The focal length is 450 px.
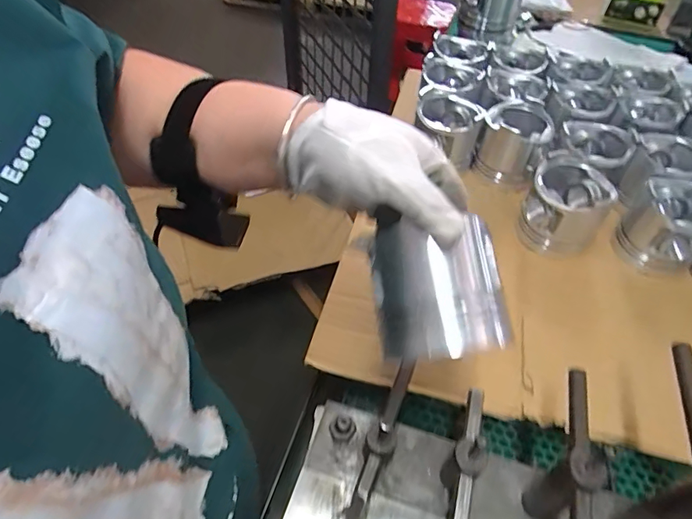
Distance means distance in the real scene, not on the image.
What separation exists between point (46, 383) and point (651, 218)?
536 millimetres

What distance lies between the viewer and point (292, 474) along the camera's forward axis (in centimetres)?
45.2

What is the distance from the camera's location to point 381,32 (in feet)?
4.280

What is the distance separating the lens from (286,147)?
0.914 ft

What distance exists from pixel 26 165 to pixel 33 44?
0.055 metres

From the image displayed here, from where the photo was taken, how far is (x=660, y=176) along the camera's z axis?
50.3 centimetres

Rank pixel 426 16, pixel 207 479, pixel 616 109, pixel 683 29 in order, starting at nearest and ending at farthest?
pixel 207 479
pixel 616 109
pixel 683 29
pixel 426 16

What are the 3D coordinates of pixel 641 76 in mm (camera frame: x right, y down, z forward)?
(460, -285, 674)

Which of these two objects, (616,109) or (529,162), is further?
(616,109)

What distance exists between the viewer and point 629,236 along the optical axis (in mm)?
501

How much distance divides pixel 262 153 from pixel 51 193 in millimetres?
156

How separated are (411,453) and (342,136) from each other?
24.3 centimetres

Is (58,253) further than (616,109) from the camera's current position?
No

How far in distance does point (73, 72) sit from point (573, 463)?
324mm

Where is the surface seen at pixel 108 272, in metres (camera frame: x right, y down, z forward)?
(-0.079, 0.004, 0.153)

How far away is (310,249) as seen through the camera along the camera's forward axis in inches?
54.36

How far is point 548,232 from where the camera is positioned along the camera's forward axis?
1.602 feet

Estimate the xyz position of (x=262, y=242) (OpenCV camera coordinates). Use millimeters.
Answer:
(-255, -54, 1390)

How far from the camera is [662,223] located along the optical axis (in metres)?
0.454

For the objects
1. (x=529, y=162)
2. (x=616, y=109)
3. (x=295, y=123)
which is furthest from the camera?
(x=616, y=109)

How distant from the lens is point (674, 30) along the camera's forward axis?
1.248 meters

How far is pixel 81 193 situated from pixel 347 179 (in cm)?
13.8

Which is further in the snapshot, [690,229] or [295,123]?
[690,229]
